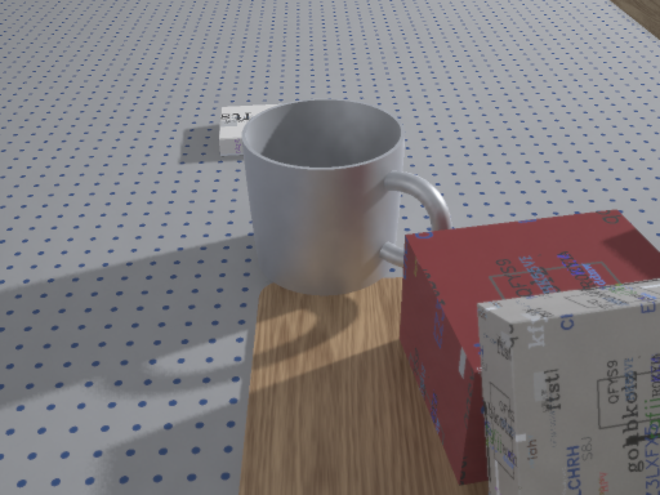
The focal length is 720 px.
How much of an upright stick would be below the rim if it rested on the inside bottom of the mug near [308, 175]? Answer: 0.069m
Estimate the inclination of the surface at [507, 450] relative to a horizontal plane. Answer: 90°
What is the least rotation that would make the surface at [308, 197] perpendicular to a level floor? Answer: 1°
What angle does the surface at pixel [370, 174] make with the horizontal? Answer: 89°
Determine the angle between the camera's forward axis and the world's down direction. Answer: 55°
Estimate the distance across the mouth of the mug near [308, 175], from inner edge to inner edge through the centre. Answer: 0.080m
